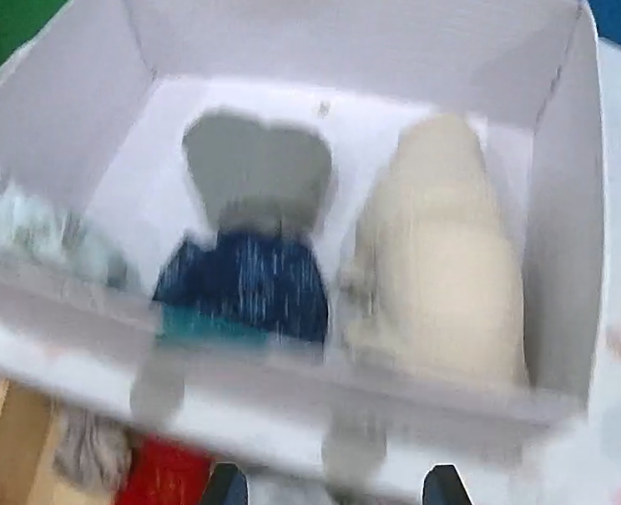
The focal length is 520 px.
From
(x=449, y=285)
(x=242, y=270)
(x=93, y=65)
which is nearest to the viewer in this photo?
(x=449, y=285)

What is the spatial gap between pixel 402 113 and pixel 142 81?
19.4 cm

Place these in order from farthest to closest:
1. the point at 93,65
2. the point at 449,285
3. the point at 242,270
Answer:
the point at 93,65, the point at 242,270, the point at 449,285

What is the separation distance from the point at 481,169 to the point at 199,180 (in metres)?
0.14

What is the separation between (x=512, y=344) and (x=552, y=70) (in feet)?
0.61

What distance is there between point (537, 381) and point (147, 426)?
0.603 ft

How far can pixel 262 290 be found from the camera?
22.8 cm

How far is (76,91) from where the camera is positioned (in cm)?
29.7

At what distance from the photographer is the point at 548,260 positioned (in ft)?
0.69

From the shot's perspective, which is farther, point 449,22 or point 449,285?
point 449,22

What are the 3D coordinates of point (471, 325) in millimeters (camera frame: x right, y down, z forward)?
(54, 24, 165)

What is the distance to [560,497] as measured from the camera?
0.20 meters

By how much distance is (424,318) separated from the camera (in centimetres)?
16.6

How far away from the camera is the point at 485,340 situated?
6.49 inches

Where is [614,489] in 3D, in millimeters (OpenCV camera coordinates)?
(147, 109, 197)

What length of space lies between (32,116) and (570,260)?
28.9 cm

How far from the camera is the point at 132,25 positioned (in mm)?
334

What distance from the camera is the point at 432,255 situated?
0.17m

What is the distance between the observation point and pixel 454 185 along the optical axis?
0.20 metres

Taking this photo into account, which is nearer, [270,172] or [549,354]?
[549,354]

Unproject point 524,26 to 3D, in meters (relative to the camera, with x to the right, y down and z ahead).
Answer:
(0.115, -0.132, 0.252)

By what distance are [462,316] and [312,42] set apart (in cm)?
22.3

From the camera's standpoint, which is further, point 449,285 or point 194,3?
point 194,3
